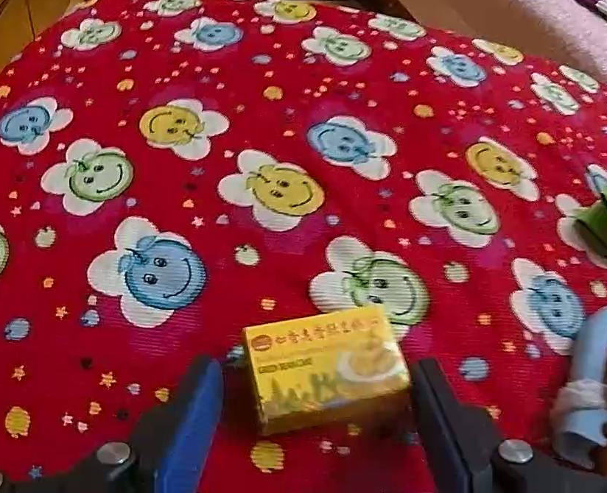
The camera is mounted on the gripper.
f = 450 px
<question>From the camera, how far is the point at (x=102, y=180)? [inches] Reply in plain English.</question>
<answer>The camera sees the point at (x=102, y=180) at a depth of 6.4 in.</answer>
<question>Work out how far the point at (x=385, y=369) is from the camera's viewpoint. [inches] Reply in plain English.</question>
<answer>From the lens, the point at (x=385, y=369) is about 4.5 in away.</answer>
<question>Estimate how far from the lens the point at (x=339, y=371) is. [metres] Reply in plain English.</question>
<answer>The point at (x=339, y=371) has a depth from the camera of 0.113 m.</answer>
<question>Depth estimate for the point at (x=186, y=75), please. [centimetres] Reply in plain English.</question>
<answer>Looking through the camera, the point at (x=186, y=75) is about 21.0 cm away.</answer>
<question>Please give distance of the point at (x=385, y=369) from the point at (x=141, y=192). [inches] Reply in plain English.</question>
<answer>A string stretched from the point at (x=385, y=369) to the point at (x=141, y=192) would measure 4.3 in.</answer>
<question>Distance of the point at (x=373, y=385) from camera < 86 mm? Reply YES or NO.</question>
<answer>NO</answer>
